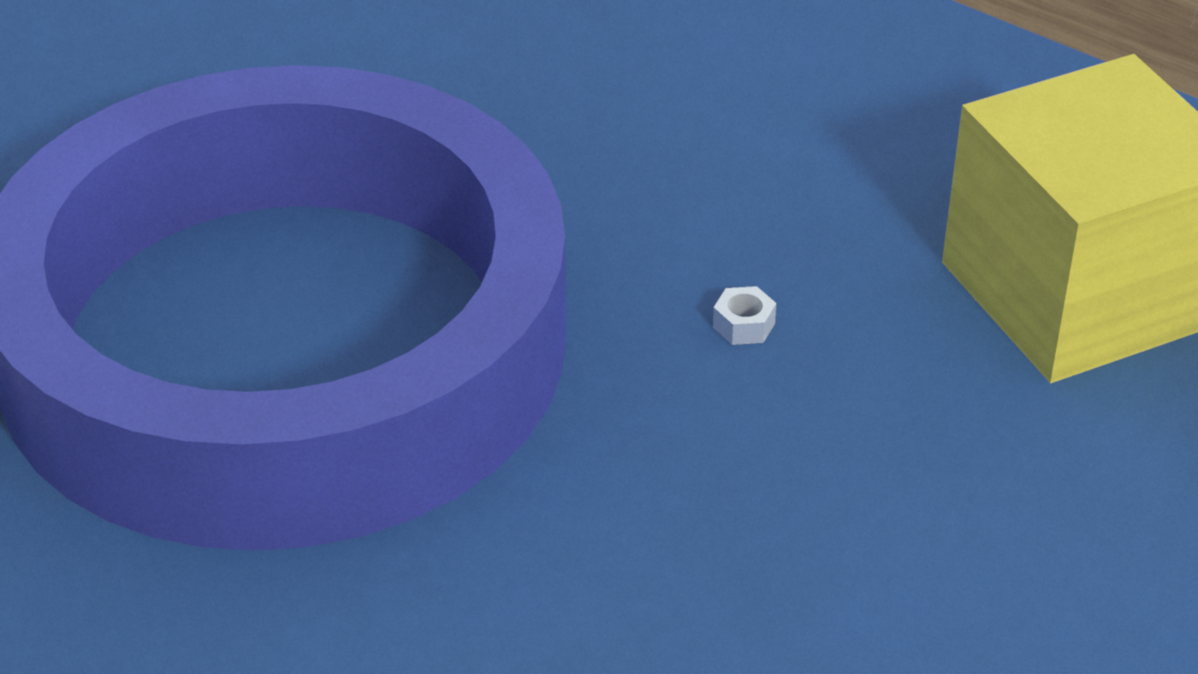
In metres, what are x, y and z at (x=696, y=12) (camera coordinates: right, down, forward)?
(0.020, -0.068, 0.495)

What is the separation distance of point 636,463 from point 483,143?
0.067m

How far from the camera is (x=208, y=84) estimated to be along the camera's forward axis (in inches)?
17.13

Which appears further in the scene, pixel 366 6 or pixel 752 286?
pixel 366 6

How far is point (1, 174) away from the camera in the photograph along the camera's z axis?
0.454 metres

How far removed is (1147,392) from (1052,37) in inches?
22.04

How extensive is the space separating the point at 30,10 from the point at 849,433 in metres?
0.204

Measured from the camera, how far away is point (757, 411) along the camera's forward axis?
1.332ft

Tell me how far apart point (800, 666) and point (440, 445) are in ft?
0.221

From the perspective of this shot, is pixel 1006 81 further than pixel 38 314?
Yes

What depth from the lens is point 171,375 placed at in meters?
0.412

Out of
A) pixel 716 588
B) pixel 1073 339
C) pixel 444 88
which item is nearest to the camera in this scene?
pixel 716 588

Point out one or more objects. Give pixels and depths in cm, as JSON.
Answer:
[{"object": "block", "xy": [1079, 215], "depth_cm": 38.9}]

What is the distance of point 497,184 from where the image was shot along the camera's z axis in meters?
0.413

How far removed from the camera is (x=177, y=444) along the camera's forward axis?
36.7 centimetres

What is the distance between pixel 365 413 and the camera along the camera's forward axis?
37.1cm

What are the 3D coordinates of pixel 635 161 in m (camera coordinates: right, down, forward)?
(0.007, -0.034, 0.457)

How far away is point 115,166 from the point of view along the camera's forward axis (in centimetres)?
42.1
